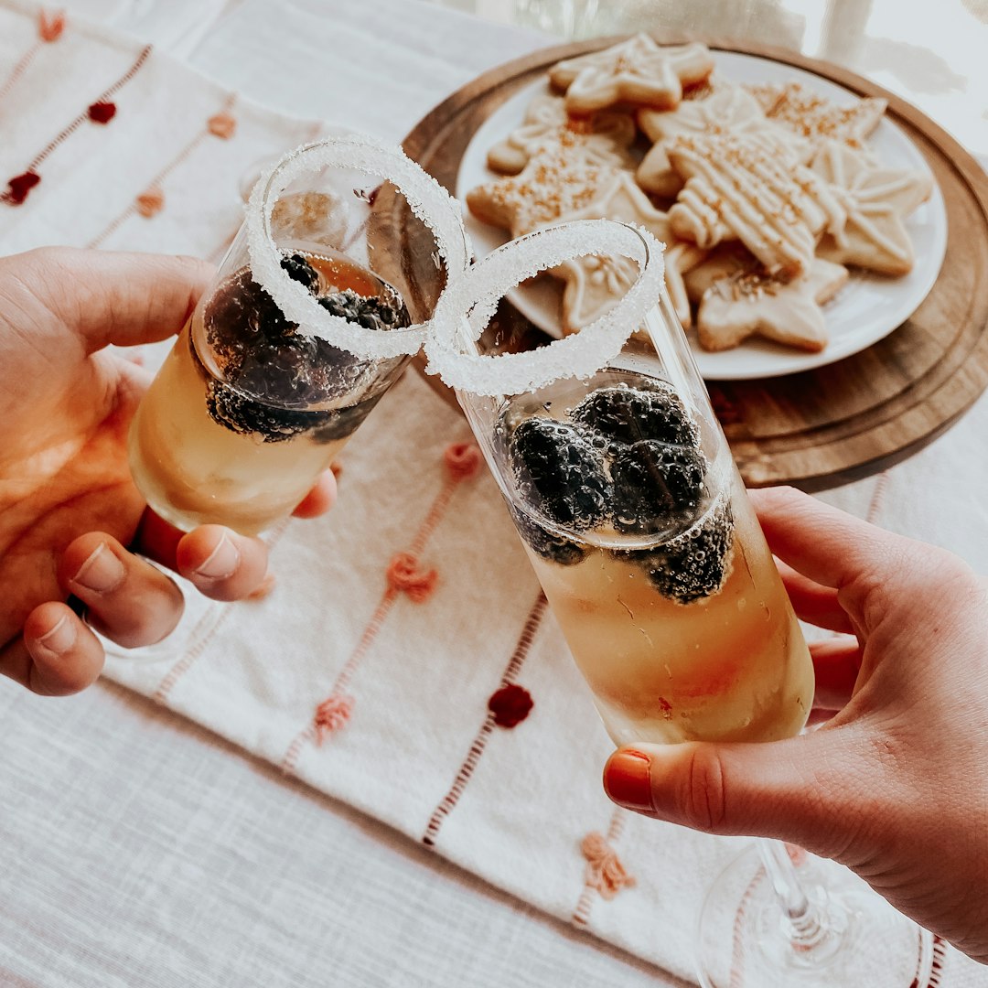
Tell me the distance from the viewpoint to the champagne flute at x=292, y=340. Say it as you would aloud.
four hundred seventy-six millimetres
Which is closer to where the photo was taken from, the spot at x=85, y=579 or the plate of cookies at x=716, y=197?
the spot at x=85, y=579
Which of the spot at x=819, y=168 and the spot at x=367, y=80 is at the greater distance from the camera?
the spot at x=367, y=80
How far back from the lens is the white plate at x=753, y=356? Say it as you would aloud.
six hundred twenty-seven millimetres
How far does the star-shaped cookie at x=752, y=198 lie from the point of view of this shot? Say it as you would aloud.
six hundred fifty millimetres
Is the separation between the spot at x=792, y=115 and the camera under 1000 millimetres?
yep
Straight-line distance, the white plate at x=753, y=356 to the star-shaped cookie at x=752, y=198? Say it as you would aloud.
seventy-three millimetres
